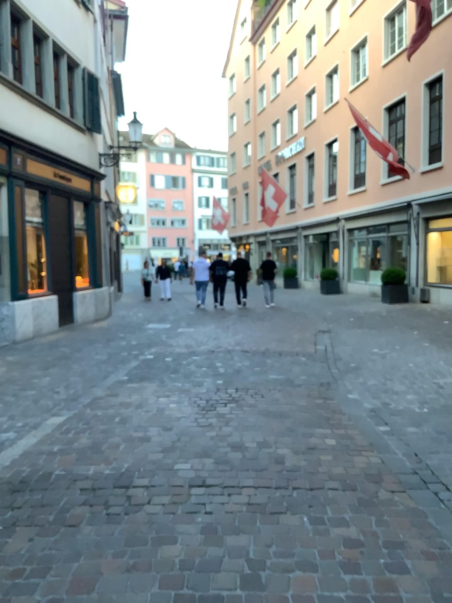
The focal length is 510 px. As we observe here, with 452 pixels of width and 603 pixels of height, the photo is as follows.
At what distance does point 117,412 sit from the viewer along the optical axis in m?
4.46

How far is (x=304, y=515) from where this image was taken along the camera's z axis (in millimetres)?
2631

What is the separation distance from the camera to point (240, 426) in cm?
406

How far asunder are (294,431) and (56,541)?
2051 millimetres

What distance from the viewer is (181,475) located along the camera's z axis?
3117 mm

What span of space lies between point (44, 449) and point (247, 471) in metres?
1.51

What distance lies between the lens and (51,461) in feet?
11.3

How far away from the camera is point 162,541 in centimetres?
238

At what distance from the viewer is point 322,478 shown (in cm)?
311

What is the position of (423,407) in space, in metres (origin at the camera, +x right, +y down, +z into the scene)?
(1.78, 1.01, 4.54)

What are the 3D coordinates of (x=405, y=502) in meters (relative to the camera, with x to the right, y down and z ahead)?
(1.01, 1.16, 2.84)

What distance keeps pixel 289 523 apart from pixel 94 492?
1.14m

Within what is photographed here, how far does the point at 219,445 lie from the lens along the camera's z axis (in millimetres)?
3639

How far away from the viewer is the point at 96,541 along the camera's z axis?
2395 mm

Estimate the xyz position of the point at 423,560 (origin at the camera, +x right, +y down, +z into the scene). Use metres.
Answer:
(0.89, 1.19, 2.27)
